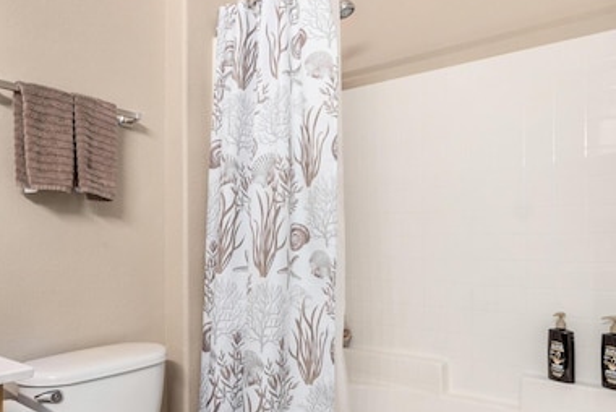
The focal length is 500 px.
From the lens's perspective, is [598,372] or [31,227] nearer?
[31,227]

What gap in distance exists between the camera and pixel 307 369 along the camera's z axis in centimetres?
161

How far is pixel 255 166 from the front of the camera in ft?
5.79

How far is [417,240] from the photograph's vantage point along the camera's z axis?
233 centimetres

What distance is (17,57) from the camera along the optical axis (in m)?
1.50

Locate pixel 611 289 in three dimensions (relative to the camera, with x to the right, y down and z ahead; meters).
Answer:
(1.11, 0.31, 1.89)

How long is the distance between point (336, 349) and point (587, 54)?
58.2 inches

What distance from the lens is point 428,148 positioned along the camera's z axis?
7.70ft

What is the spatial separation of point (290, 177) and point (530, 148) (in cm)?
104

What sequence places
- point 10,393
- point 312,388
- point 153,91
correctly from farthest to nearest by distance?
point 153,91 → point 312,388 → point 10,393

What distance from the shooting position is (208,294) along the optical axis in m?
1.81

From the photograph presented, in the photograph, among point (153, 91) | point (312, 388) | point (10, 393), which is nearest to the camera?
point (10, 393)

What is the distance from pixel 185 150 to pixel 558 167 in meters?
1.44

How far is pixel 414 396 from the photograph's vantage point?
2.17m

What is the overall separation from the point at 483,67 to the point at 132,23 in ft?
4.73

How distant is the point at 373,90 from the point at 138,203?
4.29 feet

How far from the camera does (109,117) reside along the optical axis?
5.51 ft

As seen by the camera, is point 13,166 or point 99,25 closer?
point 13,166

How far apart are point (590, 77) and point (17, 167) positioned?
6.68ft

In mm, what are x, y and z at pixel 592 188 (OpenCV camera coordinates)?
(1062, -57, 1959)

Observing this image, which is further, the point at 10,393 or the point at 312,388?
the point at 312,388

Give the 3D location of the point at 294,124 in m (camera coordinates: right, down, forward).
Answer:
(-0.05, -0.27, 1.71)

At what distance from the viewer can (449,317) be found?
7.26ft
